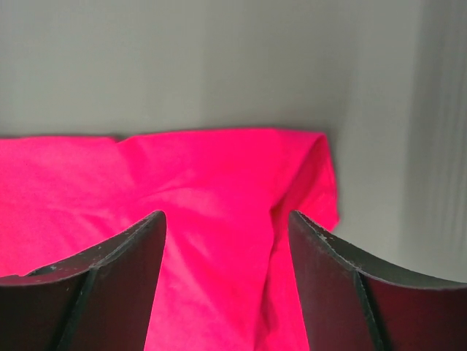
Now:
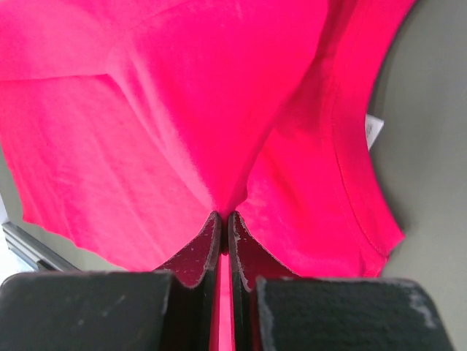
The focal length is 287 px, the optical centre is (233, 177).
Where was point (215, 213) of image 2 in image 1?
on the gripper
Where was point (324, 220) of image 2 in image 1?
out of view
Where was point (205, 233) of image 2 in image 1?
on the gripper
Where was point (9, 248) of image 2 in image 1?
out of view
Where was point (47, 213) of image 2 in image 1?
out of view
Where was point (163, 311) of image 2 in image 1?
on the gripper
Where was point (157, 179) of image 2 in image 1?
hidden
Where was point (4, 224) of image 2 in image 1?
out of view
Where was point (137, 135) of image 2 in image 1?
hidden
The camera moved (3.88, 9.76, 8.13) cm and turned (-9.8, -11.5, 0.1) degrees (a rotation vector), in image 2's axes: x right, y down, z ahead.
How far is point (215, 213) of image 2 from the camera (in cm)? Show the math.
Match in image 1: it moves with the camera, so can't triangulate
Depth: about 13.5 cm
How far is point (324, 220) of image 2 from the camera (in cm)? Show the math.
Match in image 1: out of view, so can't triangulate
Depth: about 20.1 cm
